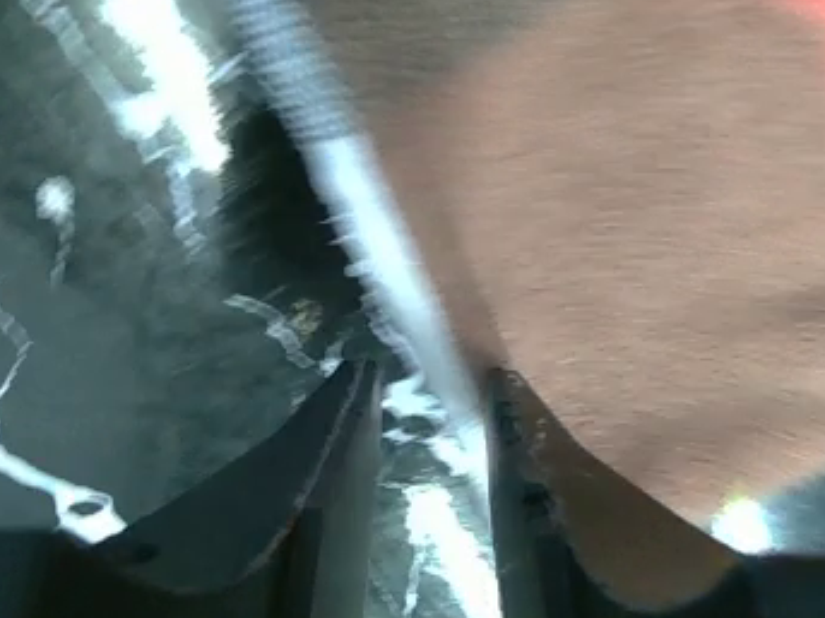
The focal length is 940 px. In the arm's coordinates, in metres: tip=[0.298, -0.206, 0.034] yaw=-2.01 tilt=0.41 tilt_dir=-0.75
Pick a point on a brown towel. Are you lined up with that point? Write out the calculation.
Brown towel: pixel (763, 25)
Going straight down, the gripper lands at: (418, 332)
Offset right in the picture ≈ 0.049 m
Offset up in the picture ≈ 0.056 m
Picture right, in the arm's axes = (cos(yaw), sin(yaw)) = (cos(-2.01), sin(-2.01)) = (-0.425, -0.905)
Picture up, in the arm's axes = (-sin(yaw), cos(yaw)) = (0.905, -0.425)
Move = offset right · picture right + offset up · picture up = 0.049 · (-0.425, -0.905) + 0.056 · (0.905, -0.425) = (0.030, -0.068) m
Goal = tip + move = (0.298, -0.206) + (0.030, -0.068) = (0.328, -0.274) m
Length of the move = √(0.030² + (-0.068)²) = 0.074 m
Lined up (within 0.02 m)? 0.074 ≥ 0.02, so no
